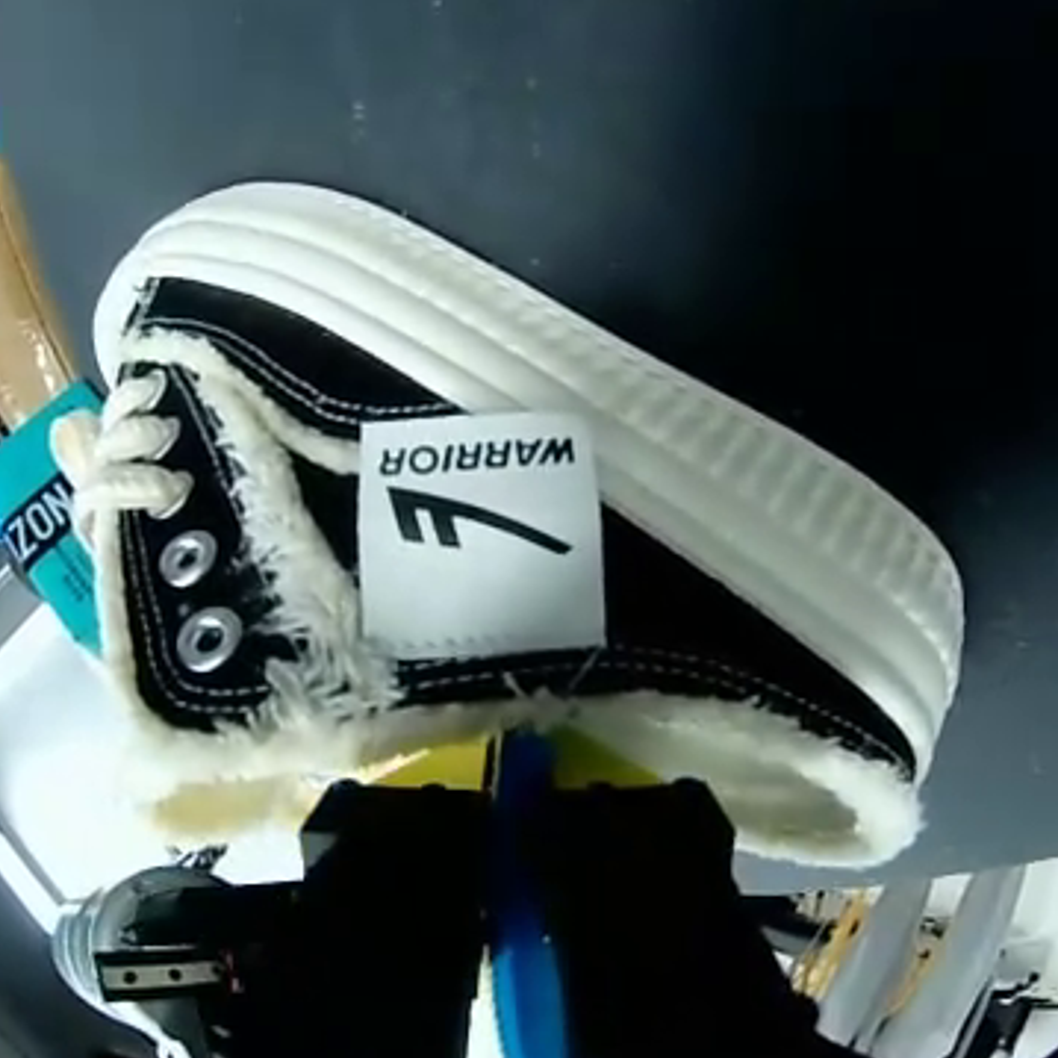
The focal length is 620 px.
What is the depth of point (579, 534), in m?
0.092
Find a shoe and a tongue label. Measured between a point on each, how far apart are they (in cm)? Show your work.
Shoe: at (773, 664), depth: about 8.5 cm
Tongue label: at (478, 508), depth: about 9.3 cm
Offset in the image plane: about 5.0 cm
Depth offset = 9.3 - 8.5 = 0.8 cm
Distance = sqrt(offset in the image plane^2 + depth offset^2) = sqrt(5.0^2 + 0.8^2) = 5.1 cm
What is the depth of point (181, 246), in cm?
12.8
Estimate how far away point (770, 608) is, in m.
0.088
